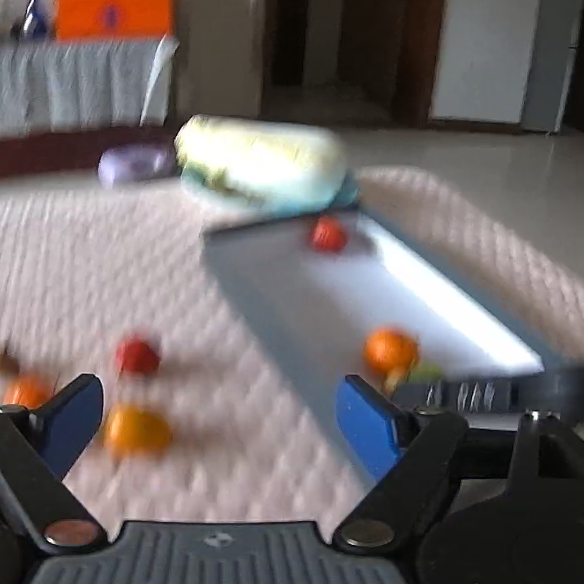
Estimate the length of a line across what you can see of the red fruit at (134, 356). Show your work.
True span ≈ 2.9 cm
Edges: (117, 356), (159, 356)
Apparent span = 159 − 117 = 42 px
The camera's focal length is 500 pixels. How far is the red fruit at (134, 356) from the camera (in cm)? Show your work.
Distance from the camera = focal length × true span ÷ apparent span = 500 × 2.9 ÷ 42 = 34.5 cm
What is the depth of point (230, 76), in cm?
217.3
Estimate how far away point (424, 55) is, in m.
2.420
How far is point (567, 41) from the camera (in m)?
2.530
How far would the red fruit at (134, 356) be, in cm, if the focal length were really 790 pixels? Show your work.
Distance from the camera = focal length × true span ÷ apparent span = 790 × 2.9 ÷ 42 = 54.5 cm
